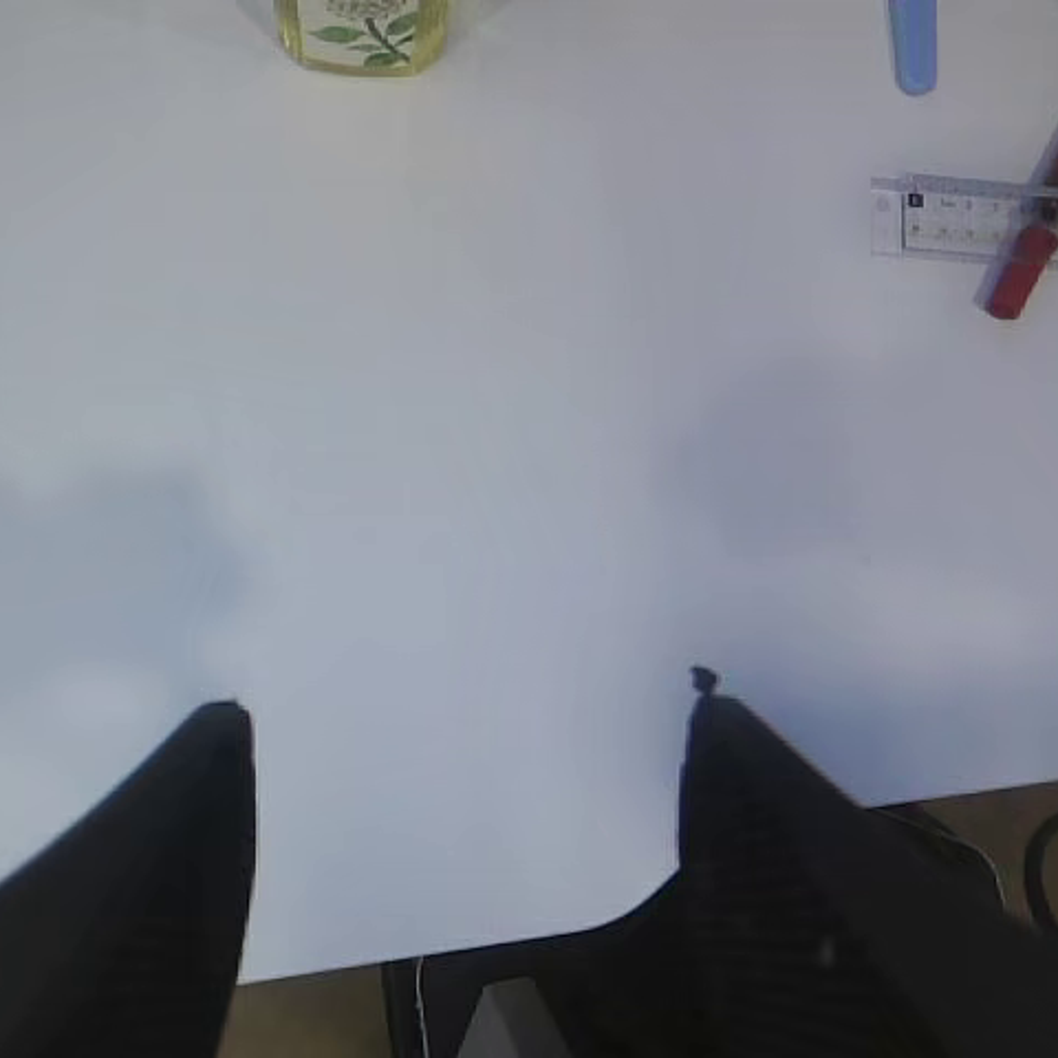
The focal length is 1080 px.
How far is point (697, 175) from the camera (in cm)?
39.9
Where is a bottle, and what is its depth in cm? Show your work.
Location: (371, 38)
Edges: (283, 38), (444, 38)
Size in pixels = 444 - 283 = 161 px
True size ≈ 5.6 cm
Distance = focal length × true size / size in pixels = 1080 × 5.6 / 161 = 37.6 cm
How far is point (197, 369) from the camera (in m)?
0.370
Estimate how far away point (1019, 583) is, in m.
0.385
